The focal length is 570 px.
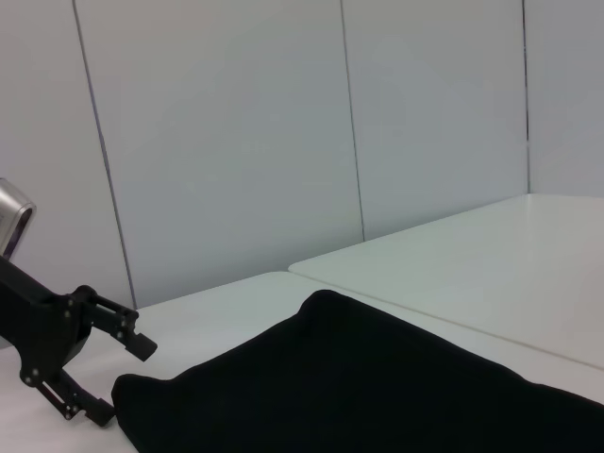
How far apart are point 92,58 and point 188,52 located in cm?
12.5

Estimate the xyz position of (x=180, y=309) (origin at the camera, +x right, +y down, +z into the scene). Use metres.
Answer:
(-0.161, 0.103, 0.727)

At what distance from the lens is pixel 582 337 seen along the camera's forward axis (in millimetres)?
507

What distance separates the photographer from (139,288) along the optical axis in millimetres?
810

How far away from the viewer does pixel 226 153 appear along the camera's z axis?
0.836 meters

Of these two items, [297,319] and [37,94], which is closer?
[297,319]

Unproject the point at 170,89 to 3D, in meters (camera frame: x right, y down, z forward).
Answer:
(-0.187, -0.190, 0.784)

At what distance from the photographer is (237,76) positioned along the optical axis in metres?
0.824

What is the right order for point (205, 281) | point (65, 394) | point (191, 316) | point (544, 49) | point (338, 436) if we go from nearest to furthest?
point (338, 436) → point (65, 394) → point (191, 316) → point (205, 281) → point (544, 49)

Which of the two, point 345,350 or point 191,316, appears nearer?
point 345,350

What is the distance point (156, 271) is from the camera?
817mm

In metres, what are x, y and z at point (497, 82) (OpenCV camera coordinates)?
(0.348, -0.266, 1.053)

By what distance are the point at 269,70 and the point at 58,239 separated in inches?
14.81

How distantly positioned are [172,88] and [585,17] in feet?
2.260

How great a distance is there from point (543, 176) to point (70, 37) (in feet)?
2.796

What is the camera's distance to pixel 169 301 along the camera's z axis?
2.509 feet

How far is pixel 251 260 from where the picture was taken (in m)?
0.885

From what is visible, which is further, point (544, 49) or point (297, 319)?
point (544, 49)

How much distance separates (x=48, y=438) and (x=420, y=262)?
51.0 cm

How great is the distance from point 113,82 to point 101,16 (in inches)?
3.19

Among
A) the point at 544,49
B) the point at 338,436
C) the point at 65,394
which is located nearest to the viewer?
the point at 338,436

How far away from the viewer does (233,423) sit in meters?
0.425

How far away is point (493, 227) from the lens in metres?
0.936
